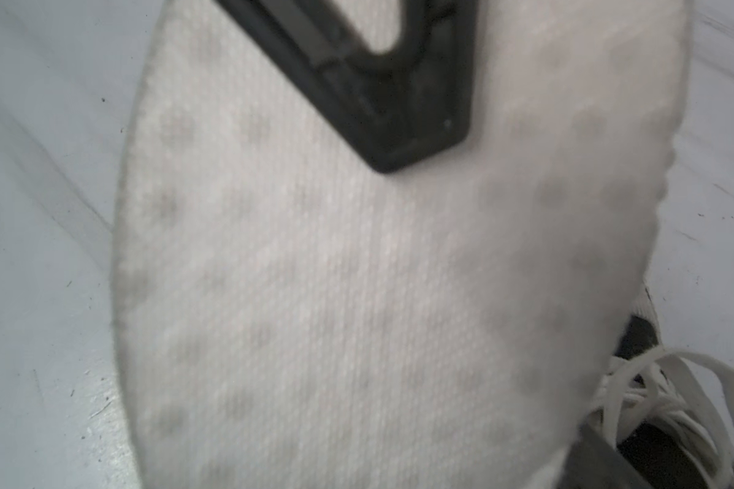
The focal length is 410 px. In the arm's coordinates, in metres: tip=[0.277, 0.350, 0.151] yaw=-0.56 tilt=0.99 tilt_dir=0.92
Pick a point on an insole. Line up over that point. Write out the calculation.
Insole: pixel (369, 285)
Spot straight below the gripper: (365, 452)
Gap right in the picture ≈ -0.012 m
Gap up in the picture ≈ 0.016 m
Picture right, in the arm's axes = (cos(yaw), sin(yaw)) = (cos(-0.56), sin(-0.56)) = (0.847, -0.531)
Picture up, in the arm's axes = (-sin(yaw), cos(yaw)) = (0.531, 0.847)
Move = gap right · picture right + gap up · picture up = -0.012 · (0.847, -0.531) + 0.016 · (0.531, 0.847) = (-0.002, 0.020) m
Target = tip + move = (0.277, 0.350) + (-0.002, 0.020) = (0.275, 0.370) m
Length of the move = √((-0.002)² + 0.020²) = 0.02010 m
Lined up before moving (within 0.02 m)? 0.02010 ≥ 0.02, so no
